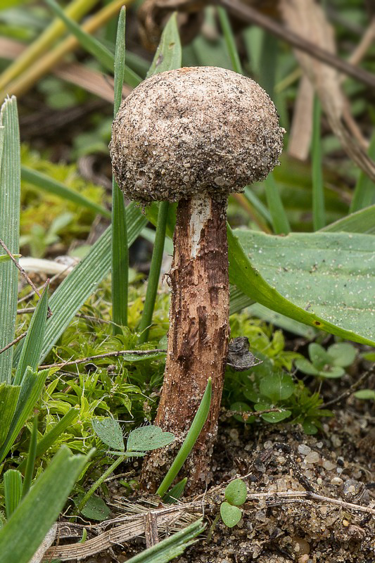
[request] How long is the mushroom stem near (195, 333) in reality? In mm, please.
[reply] 26 millimetres
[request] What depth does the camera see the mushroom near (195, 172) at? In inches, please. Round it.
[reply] 3 inches
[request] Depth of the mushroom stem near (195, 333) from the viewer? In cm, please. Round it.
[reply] 8 centimetres
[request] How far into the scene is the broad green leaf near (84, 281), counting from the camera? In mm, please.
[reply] 85 millimetres
